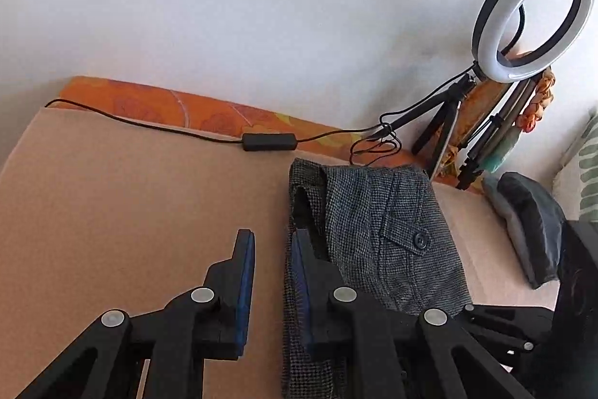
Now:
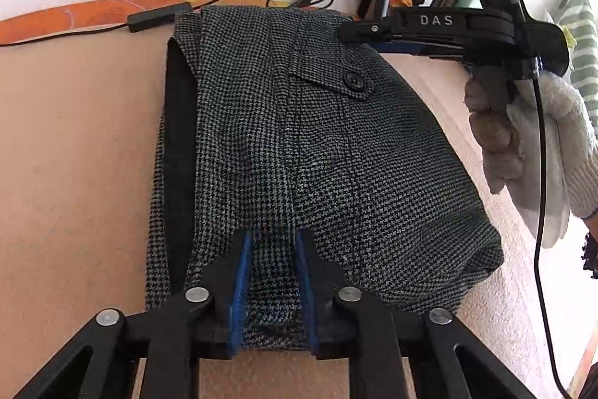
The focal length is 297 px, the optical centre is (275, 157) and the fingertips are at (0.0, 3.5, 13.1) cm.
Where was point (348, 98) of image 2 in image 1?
[413, 255]
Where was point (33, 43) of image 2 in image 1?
[150, 130]
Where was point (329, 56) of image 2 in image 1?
[408, 218]
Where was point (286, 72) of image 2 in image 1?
[378, 234]
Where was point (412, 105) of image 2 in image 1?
[451, 261]
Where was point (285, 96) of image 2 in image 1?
[377, 254]
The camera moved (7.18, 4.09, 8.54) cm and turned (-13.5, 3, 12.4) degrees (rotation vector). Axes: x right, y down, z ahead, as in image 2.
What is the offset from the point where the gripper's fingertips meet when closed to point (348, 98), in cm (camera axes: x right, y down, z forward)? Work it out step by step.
In image 1: (413, 255)
Lens distortion: too large to triangulate
Depth by eye: about 16.5 cm
Right of the camera: about 4.2 cm
Down from the camera: about -3.4 cm
From the fingertips = (right, down, depth) - fingertips = (4.2, -3.4, 16.5) - (0.0, 3.5, 13.1) = (4.2, -6.9, 3.4) cm
Would closing now pinch that exact spot? no
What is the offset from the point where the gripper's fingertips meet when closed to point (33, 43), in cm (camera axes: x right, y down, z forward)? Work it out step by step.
In image 1: (150, 130)
Lens distortion: too large to triangulate
Depth by eye: about 18.9 cm
Right of the camera: about -22.4 cm
Down from the camera: about -10.5 cm
From the fingertips = (right, down, depth) - fingertips = (-22.4, -10.5, 18.9) - (0.0, 3.5, 13.1) = (-22.4, -14.0, 5.8) cm
Would closing now pinch that exact spot? no
